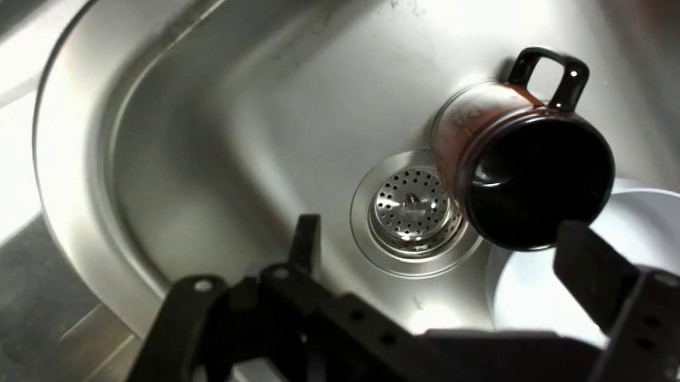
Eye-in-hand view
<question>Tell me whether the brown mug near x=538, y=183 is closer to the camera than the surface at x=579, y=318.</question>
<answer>yes</answer>
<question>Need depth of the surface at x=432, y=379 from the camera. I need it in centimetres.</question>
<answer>7.2</answer>
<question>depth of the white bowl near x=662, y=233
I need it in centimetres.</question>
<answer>36.5</answer>
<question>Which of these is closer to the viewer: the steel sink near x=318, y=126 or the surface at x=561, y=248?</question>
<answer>surface at x=561, y=248</answer>
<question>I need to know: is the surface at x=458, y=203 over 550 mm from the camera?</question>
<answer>no</answer>
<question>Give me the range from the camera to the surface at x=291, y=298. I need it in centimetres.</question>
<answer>10.5</answer>
